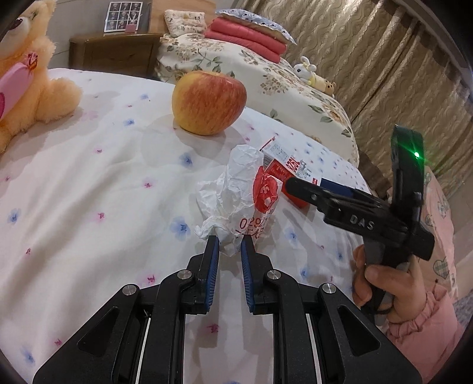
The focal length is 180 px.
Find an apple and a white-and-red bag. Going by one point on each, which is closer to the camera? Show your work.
Apple: pixel (209, 102), depth ≈ 17.2 cm
White-and-red bag: pixel (237, 204), depth ≈ 11.8 cm
Compare the depths: 11.8 < 17.2
Answer: white-and-red bag
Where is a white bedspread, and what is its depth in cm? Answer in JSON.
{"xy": [99, 211], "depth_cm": 11.9}
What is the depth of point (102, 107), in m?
0.19
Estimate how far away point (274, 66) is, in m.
0.87
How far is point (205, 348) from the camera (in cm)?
9.0
